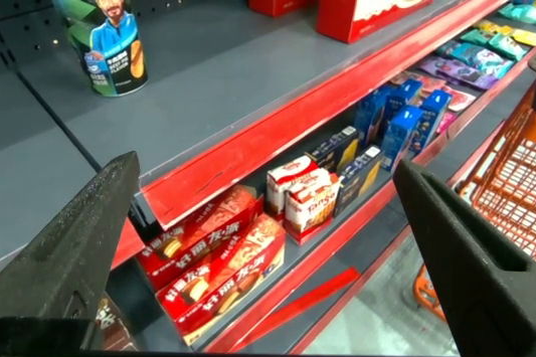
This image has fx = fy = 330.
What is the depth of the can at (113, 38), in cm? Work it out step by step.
Physical size ~ 5.9 cm
Edges: (76, 51), (137, 31)
Apparent size = sqrt((137 - 76)**2 + (51 - 31)**2) = 64 px
Depth = focal length * physical size / apparent size = 330 * 5.9 / 64 = 30.4 cm
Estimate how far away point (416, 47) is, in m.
0.454
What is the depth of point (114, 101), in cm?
34.0
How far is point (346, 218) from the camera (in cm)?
72.7
